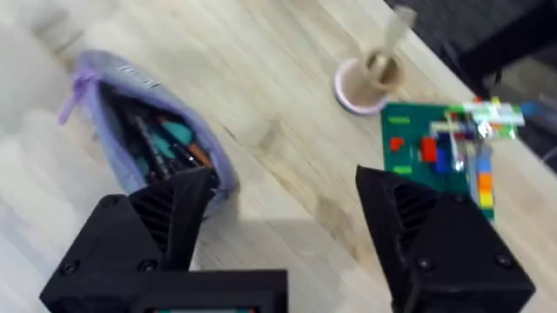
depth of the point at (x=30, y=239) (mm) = 344
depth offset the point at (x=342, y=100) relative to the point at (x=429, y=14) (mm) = -1138
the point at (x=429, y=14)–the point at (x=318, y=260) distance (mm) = 1580
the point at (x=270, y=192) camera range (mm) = 399
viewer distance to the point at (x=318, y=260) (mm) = 394
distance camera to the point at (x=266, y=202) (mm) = 397
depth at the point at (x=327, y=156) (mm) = 423
